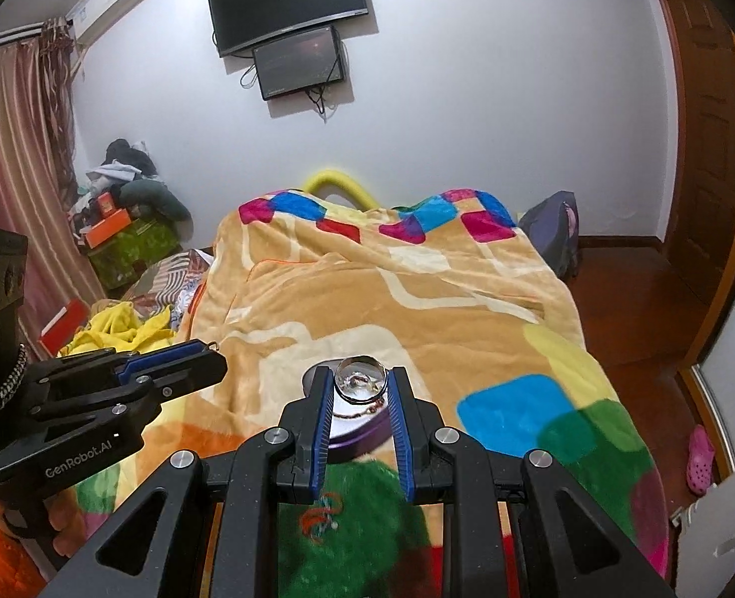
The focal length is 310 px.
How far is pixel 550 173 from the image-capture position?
1287 mm

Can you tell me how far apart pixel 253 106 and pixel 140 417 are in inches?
62.77

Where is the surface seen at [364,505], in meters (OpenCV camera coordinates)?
(-0.001, 0.151, 0.191)

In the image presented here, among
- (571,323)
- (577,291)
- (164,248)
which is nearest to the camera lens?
(571,323)

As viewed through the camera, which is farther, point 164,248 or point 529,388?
point 164,248

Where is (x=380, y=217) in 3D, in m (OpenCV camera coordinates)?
(0.037, -0.229, 0.851)

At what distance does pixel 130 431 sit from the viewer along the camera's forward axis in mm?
80

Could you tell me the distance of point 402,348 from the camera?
1.086 feet

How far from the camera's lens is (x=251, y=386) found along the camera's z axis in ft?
1.047

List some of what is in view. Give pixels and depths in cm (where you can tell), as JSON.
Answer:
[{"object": "silver ring", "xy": [360, 373]}, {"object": "purple heart-shaped tin", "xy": [360, 432], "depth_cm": 22.5}, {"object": "blanket", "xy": [415, 296], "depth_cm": 39.0}]

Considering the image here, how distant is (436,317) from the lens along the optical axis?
1.172 feet

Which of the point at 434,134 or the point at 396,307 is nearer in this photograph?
the point at 396,307

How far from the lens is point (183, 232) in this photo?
169.8 centimetres

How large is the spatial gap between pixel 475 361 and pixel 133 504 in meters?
0.296

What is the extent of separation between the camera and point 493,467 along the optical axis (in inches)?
2.66

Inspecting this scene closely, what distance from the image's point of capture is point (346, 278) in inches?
16.66

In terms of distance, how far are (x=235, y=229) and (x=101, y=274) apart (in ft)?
4.763

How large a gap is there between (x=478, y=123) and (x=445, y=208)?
0.824 meters
